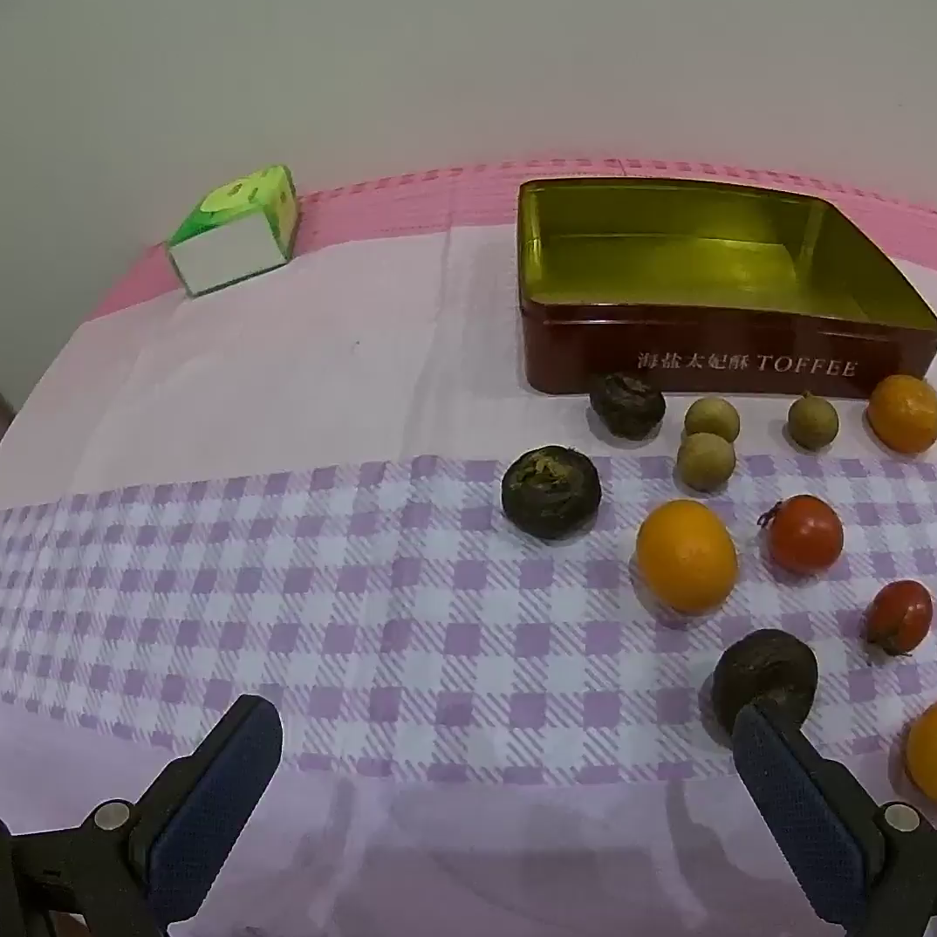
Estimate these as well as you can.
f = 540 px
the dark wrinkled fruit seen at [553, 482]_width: 3.8 centimetres
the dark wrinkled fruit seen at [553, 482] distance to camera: 19.8 centimetres
